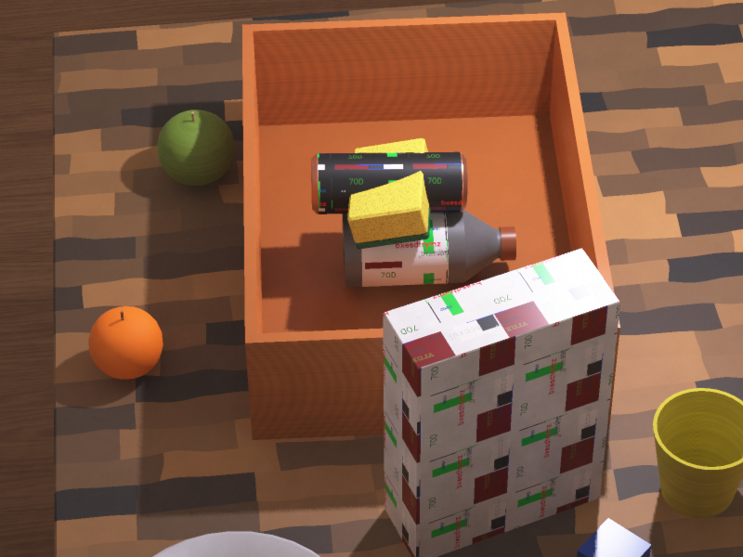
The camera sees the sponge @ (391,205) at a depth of 184 cm.
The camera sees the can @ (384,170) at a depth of 187 cm.
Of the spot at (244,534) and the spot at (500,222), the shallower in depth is the spot at (244,534).
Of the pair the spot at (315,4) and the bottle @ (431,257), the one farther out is the spot at (315,4).
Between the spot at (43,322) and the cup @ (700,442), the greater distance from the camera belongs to the spot at (43,322).
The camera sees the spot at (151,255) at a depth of 196 cm.
